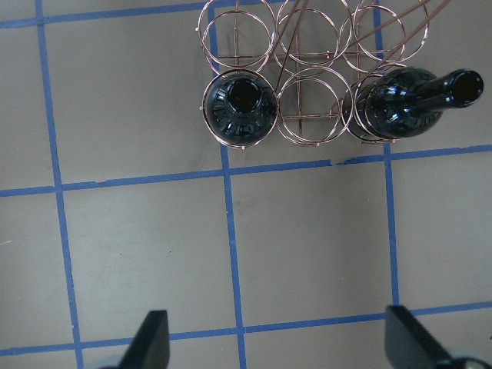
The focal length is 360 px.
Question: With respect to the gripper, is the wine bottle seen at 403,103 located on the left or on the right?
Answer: Right

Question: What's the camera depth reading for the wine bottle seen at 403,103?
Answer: Around 341 mm

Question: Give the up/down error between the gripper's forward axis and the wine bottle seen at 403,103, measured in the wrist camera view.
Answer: Up by 119 mm

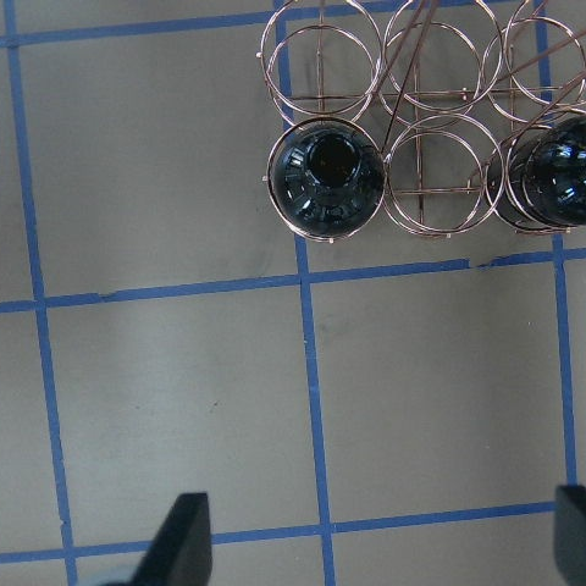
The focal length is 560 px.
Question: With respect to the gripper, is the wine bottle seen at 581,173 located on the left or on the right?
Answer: Right

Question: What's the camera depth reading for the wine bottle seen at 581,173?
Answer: Around 347 mm

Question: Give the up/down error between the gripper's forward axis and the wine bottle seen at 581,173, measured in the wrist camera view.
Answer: Up by 114 mm

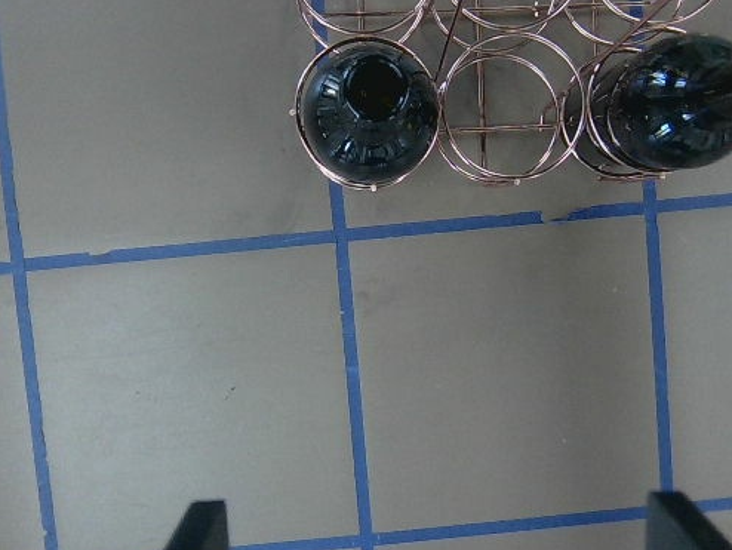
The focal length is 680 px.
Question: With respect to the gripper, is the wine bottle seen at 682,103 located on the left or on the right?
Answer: Right

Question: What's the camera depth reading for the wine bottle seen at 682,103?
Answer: Around 342 mm

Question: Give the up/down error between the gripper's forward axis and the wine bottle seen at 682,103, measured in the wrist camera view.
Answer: Up by 119 mm

